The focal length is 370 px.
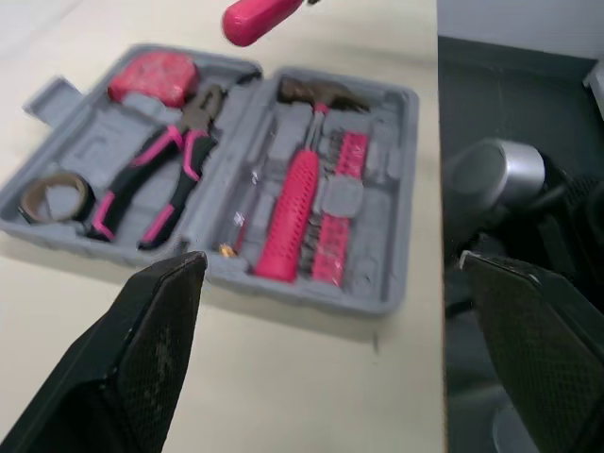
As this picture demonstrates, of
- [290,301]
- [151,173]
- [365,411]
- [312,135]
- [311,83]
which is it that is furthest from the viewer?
[311,83]

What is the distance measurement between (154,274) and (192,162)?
0.178m

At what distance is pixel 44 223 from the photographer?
215mm

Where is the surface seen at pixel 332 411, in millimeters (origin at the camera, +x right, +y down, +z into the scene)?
(14, 89, 180)

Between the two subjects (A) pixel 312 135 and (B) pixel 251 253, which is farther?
(A) pixel 312 135

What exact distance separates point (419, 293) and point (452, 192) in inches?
7.73

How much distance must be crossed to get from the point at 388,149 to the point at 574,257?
0.141 meters

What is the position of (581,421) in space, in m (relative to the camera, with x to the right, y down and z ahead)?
(0.045, 0.031, 0.060)

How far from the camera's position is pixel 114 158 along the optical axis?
246 mm

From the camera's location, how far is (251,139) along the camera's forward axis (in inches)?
10.04

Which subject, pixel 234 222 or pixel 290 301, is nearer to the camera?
pixel 290 301

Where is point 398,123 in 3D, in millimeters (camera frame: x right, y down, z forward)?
(74, -82, 291)

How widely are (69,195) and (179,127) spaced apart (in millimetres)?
84

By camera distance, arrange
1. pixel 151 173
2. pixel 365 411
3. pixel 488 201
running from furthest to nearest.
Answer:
pixel 488 201
pixel 151 173
pixel 365 411

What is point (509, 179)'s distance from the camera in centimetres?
33.7

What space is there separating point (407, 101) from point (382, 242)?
12.6 centimetres

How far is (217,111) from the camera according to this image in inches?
10.91

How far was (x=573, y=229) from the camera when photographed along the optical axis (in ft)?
0.824

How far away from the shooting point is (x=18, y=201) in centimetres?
22.3

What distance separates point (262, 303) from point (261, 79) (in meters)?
0.183

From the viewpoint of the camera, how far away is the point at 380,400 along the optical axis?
0.602 feet

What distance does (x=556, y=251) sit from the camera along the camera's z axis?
255mm

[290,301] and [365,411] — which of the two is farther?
[290,301]
